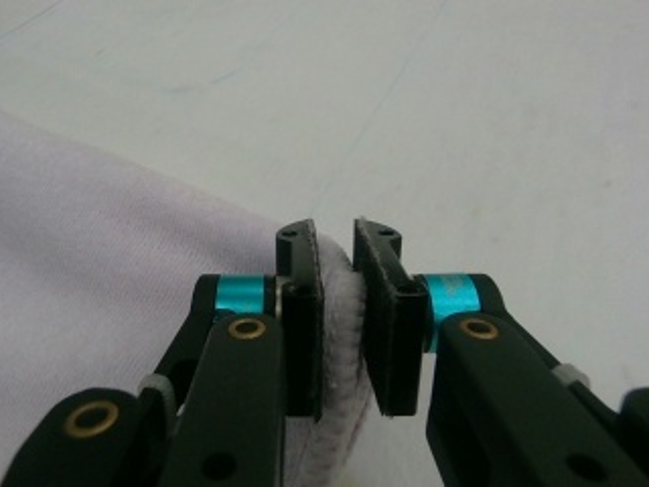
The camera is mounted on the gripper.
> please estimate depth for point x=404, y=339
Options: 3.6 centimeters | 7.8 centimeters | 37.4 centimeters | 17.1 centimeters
7.8 centimeters
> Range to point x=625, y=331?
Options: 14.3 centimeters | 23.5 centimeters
14.3 centimeters
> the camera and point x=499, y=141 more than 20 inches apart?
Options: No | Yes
No
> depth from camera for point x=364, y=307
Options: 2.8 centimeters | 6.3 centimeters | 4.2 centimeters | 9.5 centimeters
9.5 centimeters
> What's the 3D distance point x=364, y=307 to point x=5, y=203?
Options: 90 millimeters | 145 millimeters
145 millimeters
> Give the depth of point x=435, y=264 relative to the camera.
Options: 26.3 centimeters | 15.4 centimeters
15.4 centimeters
